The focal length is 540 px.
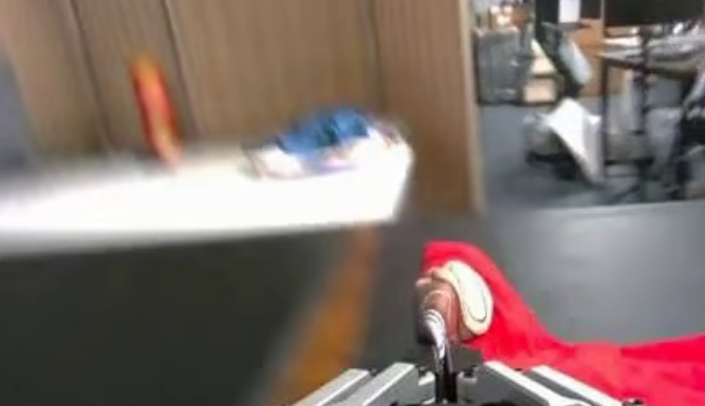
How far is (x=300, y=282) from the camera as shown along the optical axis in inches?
20.87

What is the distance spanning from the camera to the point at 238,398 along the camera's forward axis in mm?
370

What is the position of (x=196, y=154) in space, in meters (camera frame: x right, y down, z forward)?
(-0.334, -0.104, 1.218)

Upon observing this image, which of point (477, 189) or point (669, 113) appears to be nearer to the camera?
point (477, 189)

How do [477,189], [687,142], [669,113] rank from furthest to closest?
[669,113], [687,142], [477,189]

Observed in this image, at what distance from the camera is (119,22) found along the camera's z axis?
1592 millimetres

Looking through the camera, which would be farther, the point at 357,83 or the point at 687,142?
the point at 687,142

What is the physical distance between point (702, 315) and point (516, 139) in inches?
164.79

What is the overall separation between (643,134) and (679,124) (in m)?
0.15

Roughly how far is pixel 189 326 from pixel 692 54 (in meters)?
2.58

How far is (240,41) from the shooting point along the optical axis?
1.38 m

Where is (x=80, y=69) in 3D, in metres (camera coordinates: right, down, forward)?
(-0.797, -0.392, 1.709)

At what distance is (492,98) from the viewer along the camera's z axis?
6.03m

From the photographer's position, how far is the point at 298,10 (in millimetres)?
1374

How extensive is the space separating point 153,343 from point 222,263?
6.26 inches

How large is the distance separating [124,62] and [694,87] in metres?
1.98

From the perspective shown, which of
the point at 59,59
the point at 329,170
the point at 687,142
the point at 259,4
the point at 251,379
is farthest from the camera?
the point at 687,142

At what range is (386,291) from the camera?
1.603 feet

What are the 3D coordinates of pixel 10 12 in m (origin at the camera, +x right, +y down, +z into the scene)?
(-0.901, -0.504, 1.564)

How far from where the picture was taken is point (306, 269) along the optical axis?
558mm

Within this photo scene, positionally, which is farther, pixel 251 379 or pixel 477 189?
pixel 477 189

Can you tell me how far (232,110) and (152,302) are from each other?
95.9 cm

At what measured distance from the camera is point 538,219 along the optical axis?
1.965ft
